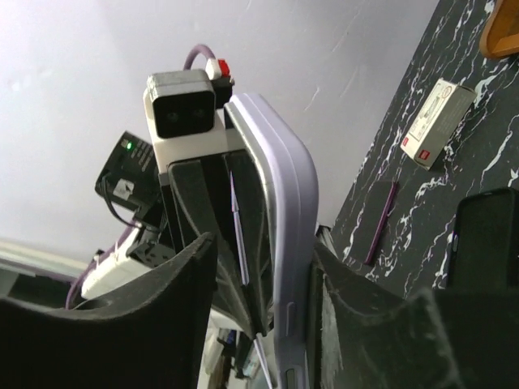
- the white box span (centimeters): 11
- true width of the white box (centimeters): 6
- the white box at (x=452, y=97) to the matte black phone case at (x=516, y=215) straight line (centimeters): 19
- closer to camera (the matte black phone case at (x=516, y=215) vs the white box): matte black phone case
